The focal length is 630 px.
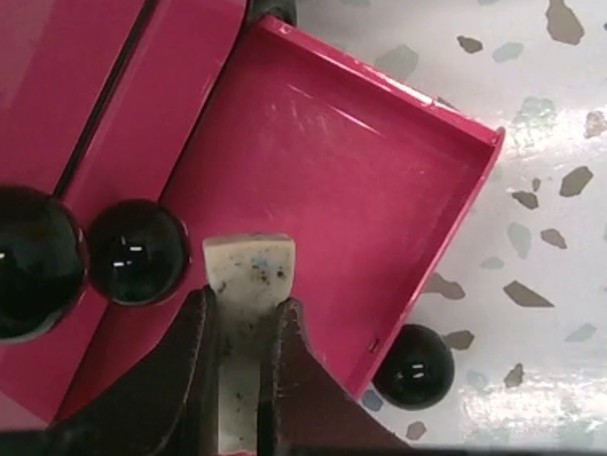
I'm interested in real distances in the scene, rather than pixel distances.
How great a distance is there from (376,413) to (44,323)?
7.0 cm

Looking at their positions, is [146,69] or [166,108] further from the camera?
[166,108]

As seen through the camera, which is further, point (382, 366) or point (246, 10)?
point (382, 366)

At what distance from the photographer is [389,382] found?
21.9cm

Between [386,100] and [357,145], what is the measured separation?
28 mm

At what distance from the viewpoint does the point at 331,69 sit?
0.227m

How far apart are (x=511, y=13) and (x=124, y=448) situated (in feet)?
0.760

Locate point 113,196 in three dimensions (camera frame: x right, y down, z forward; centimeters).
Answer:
(-5.3, -0.9, 17.2)

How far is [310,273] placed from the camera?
25.4cm

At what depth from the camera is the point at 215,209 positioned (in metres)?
0.260

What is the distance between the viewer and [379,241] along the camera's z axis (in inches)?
9.84

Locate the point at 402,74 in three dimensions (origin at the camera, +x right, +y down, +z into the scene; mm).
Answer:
(40, -63, 254)

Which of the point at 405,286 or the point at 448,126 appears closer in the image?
the point at 448,126

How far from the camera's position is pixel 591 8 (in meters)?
0.240

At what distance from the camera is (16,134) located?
0.397 feet

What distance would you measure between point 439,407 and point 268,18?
0.161m

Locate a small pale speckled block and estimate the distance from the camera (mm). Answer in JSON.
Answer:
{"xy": [248, 264], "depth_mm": 141}

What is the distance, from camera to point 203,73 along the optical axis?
0.187 metres
